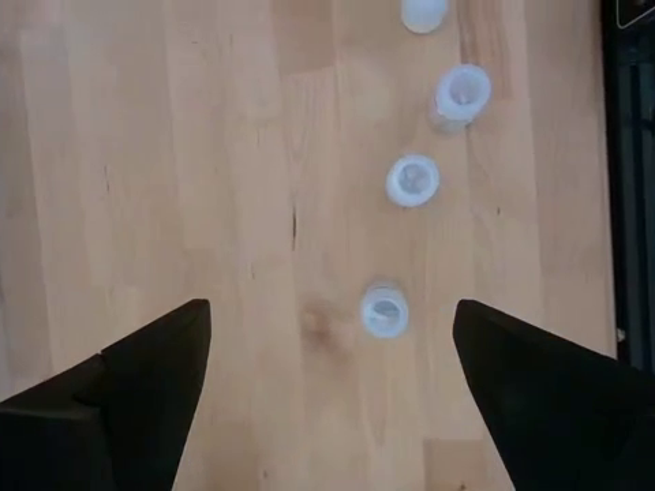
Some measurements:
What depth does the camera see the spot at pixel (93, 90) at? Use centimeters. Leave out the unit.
37.4
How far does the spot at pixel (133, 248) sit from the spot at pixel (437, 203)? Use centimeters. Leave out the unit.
26.0
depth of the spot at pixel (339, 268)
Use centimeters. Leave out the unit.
36.0
